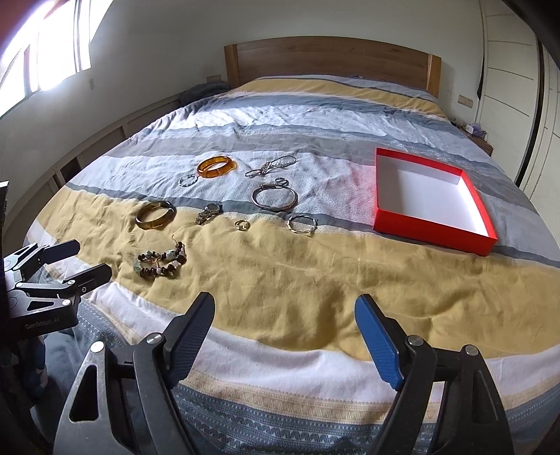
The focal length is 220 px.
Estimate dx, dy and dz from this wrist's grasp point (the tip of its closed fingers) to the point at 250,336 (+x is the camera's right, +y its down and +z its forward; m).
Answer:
(-0.033, 0.054, 0.055)

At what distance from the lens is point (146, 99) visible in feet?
3.99

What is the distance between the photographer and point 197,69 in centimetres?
153.5

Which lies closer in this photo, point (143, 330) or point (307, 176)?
point (143, 330)

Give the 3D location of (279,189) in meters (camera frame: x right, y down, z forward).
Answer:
(-0.009, -0.080, 0.349)

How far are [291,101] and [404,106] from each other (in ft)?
2.40

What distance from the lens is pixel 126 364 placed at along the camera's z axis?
53 mm

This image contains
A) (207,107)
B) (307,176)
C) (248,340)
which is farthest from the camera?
(207,107)

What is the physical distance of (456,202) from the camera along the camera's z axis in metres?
0.31

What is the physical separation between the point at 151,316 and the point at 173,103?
207.6cm

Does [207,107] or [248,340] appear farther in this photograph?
[207,107]

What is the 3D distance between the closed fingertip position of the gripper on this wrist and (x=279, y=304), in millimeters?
81

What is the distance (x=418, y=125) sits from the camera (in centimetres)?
73.1

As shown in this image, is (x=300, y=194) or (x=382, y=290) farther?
(x=300, y=194)

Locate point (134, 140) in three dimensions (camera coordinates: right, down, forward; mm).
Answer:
(-654, -423, 694)

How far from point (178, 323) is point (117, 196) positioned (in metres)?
0.47

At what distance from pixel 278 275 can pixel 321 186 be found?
0.19 metres

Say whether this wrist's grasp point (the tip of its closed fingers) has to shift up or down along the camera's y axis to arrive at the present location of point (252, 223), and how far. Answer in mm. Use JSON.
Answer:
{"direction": "up", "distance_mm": 57}

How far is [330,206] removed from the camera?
0.32 meters

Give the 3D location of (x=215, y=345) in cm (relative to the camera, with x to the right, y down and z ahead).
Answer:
(-6.5, 10.1, 17.7)

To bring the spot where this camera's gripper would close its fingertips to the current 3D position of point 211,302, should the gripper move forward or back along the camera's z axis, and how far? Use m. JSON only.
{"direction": "back", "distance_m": 0.022}

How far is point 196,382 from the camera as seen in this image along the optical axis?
0.15m

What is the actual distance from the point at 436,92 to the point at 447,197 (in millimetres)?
1672

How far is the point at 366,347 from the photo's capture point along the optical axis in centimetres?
17.4

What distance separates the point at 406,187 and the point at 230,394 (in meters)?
0.40

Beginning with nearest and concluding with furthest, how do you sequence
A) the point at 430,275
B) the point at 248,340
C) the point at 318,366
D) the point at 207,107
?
the point at 318,366, the point at 248,340, the point at 430,275, the point at 207,107

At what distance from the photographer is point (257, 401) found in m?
0.14
